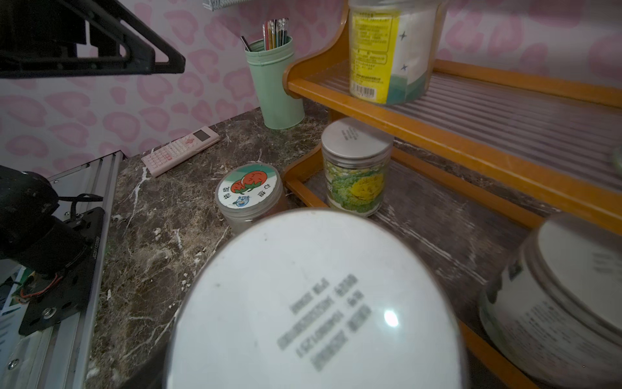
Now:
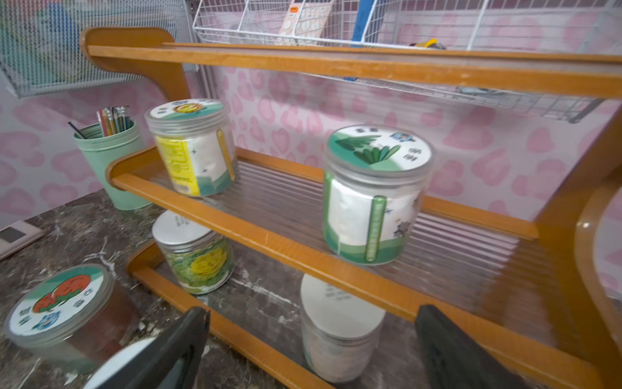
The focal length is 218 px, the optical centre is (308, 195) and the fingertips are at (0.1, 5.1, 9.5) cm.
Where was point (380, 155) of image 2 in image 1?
out of view
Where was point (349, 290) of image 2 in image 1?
out of view
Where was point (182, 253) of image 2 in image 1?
[349, 169]
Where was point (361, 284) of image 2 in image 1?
out of view
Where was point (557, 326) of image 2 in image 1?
out of view
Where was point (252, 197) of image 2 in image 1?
[456, 111]
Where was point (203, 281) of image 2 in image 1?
[357, 206]
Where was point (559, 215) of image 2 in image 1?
out of view
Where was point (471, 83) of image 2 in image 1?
out of view
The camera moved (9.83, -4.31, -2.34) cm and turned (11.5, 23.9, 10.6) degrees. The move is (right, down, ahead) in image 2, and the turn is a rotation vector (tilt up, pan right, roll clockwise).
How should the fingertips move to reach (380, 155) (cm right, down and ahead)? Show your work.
Match in image 1: out of view, so can't triangulate
Depth by eye ≈ 15.8 cm
Right of the camera ≈ 5.2 cm
Down from the camera ≈ -2.7 cm
From the fingertips = (right, down, depth) - fingertips = (5.2, -2.7, 15.8) - (0.1, 5.1, 9.5) = (5.1, -7.8, 6.3) cm
Would closing now pinch that exact spot? no
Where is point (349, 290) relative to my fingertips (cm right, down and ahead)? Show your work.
Match in image 1: out of view, so can't triangulate
Depth by eye ≈ 17.2 cm
Right of the camera ≈ 3.3 cm
Down from the camera ≈ 7.0 cm
From the fingertips = (right, down, depth) - fingertips = (3.3, 7.0, 17.2) - (0.1, 5.1, 9.5) = (3.2, 1.9, 7.7) cm
Would closing now pinch that exact spot? no
